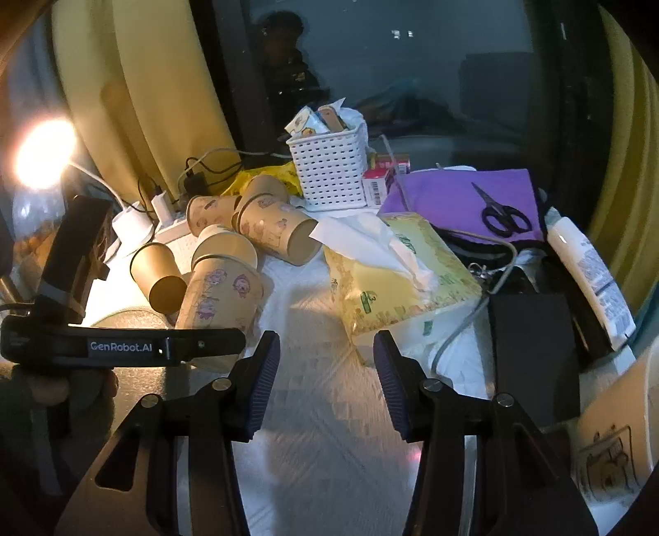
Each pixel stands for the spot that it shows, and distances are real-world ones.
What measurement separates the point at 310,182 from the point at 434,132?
0.352m

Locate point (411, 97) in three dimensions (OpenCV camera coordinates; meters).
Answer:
(0.180, -0.361, 0.424)

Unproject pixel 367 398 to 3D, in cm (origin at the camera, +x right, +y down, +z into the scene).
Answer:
(2.8, 8.7, 15.4)

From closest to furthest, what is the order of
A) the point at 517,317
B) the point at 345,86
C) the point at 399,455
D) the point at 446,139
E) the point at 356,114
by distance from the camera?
the point at 399,455 → the point at 517,317 → the point at 356,114 → the point at 345,86 → the point at 446,139

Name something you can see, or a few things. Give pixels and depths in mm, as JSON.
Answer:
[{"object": "white basket", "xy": [329, 169], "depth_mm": 329}, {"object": "yellow tissue pack", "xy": [395, 284], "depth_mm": 151}, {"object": "purple cloth", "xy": [453, 193], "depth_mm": 272}]

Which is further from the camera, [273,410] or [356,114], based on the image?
[356,114]

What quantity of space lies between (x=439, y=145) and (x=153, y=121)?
609mm

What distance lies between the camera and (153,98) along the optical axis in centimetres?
29.5

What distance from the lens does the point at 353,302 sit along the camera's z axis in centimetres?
15.8

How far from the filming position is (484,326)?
0.554ft

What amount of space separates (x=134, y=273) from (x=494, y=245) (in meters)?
0.406

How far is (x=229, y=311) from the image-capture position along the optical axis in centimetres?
18.3

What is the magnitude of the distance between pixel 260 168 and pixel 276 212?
205mm

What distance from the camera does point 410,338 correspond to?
0.156 meters

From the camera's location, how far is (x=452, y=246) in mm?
225

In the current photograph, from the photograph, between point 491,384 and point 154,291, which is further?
point 154,291

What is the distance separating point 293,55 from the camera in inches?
13.47

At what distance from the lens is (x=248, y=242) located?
0.249 meters
